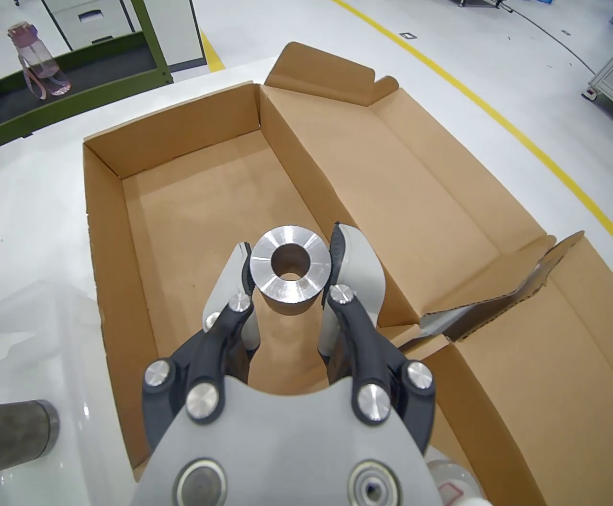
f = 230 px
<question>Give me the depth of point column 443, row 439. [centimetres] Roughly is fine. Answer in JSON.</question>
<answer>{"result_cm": 18}</answer>
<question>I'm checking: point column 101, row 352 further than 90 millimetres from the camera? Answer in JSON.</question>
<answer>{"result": true}</answer>
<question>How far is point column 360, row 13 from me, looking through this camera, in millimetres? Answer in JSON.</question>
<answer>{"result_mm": 1914}</answer>
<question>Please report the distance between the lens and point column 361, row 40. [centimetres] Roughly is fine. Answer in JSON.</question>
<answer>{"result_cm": 167}</answer>
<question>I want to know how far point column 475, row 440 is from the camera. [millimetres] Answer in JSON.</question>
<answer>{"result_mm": 162}</answer>
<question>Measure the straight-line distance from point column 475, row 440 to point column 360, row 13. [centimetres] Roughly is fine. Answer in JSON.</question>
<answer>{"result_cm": 289}</answer>
